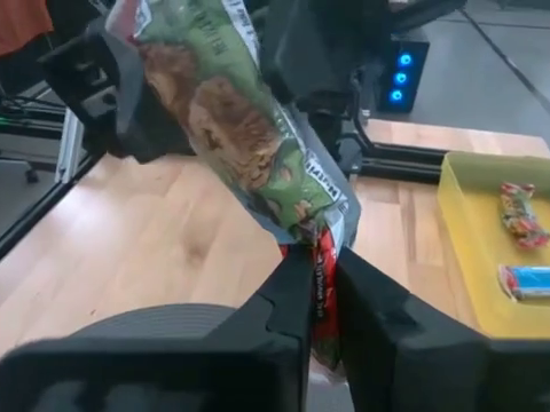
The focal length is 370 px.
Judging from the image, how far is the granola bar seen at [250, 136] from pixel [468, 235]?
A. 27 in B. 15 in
B
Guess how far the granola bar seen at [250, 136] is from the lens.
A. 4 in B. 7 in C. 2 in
A
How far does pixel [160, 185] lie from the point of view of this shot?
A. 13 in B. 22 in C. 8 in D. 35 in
B
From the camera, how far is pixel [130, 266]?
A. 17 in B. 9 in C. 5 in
A
